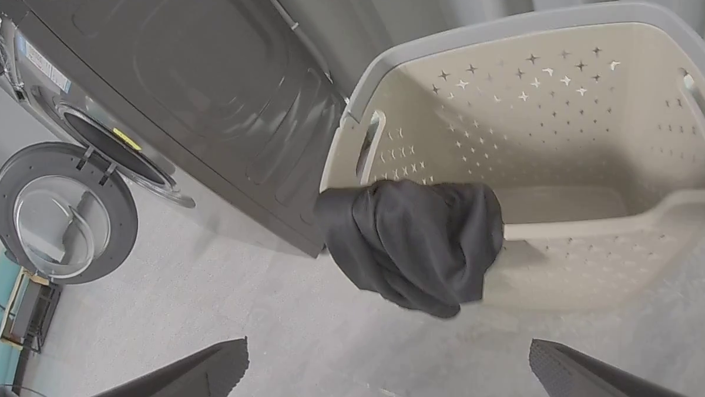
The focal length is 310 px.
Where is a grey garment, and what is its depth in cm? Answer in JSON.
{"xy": [418, 244], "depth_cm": 23.6}
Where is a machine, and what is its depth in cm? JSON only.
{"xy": [132, 25], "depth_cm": 34.6}
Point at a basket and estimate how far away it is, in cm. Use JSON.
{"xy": [610, 134], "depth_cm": 40.1}
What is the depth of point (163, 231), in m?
1.263
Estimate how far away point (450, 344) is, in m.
0.493
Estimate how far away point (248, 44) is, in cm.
53.1
